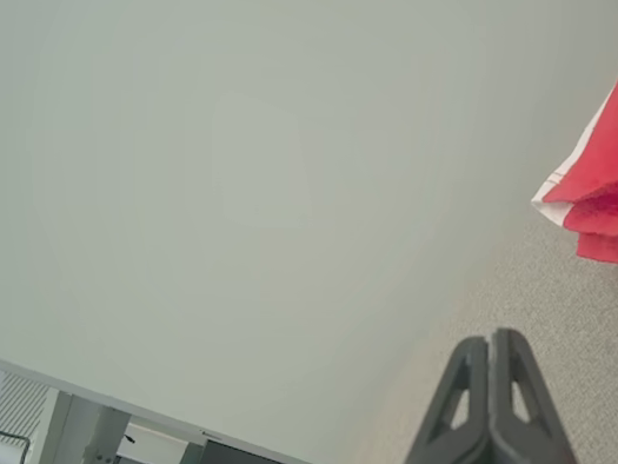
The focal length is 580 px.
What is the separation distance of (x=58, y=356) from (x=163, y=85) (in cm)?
50.8

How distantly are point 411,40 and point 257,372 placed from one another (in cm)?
59.1

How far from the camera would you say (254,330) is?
985mm

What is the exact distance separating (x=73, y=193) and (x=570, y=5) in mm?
710

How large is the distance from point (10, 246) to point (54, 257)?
2.45 inches

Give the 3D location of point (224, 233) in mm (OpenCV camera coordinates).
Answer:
(-117, 5, 917)

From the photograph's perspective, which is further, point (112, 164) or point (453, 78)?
point (112, 164)

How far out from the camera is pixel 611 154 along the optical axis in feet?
0.67

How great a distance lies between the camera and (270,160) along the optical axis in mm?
851

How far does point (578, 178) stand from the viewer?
226mm

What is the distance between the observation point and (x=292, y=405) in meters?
1.04

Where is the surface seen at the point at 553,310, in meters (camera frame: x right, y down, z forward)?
(0.134, 0.043, 0.305)

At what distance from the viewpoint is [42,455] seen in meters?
1.15

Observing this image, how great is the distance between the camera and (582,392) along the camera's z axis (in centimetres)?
24.5

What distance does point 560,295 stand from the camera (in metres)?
0.30

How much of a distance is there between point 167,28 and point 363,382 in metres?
0.58

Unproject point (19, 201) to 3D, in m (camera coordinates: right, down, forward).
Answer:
(-0.388, -0.036, 0.958)

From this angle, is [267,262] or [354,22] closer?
[354,22]

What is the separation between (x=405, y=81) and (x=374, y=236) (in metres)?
0.22

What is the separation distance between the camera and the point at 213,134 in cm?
85.3
